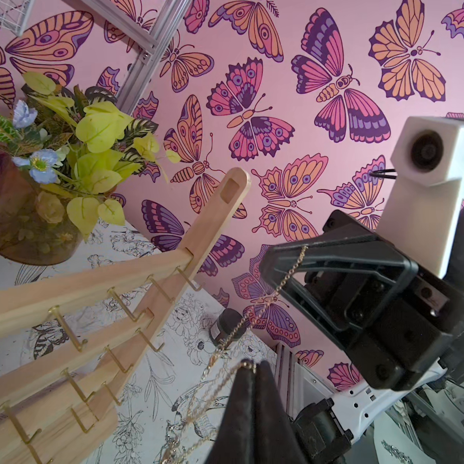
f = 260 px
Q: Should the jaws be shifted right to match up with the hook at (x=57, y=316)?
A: No
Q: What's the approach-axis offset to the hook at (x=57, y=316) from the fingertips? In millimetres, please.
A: 54
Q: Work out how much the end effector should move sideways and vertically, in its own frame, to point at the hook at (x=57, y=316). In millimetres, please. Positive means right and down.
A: -118, 26
